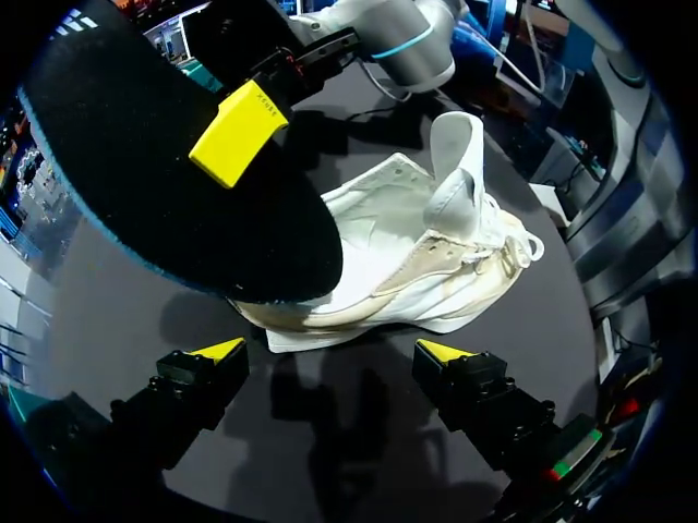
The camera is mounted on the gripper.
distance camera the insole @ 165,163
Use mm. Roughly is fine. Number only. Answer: 51
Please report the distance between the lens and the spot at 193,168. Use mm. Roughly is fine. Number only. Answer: 61
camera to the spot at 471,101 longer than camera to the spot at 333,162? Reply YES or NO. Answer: YES
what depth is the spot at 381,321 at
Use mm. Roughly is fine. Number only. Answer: 142
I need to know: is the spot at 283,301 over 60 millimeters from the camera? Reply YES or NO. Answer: YES
